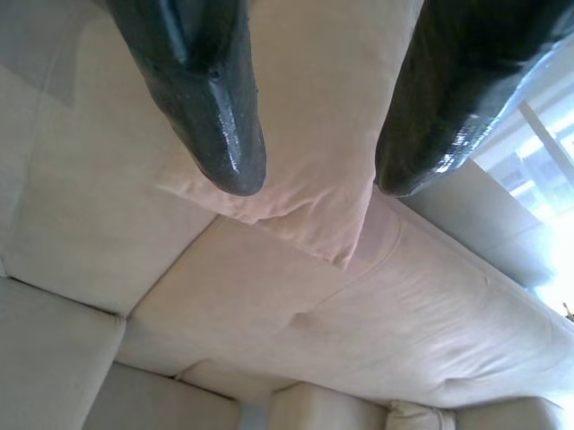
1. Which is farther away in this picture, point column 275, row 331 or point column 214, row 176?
point column 275, row 331
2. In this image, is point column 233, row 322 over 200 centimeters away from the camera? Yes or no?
No.
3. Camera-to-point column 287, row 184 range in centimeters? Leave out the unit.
42.1
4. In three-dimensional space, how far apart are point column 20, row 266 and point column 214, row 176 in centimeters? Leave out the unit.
96.3
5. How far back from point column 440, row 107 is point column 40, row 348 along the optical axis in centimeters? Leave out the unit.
77.8
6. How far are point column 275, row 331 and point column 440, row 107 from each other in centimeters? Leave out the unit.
82.0
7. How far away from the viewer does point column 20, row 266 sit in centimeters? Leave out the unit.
83.0
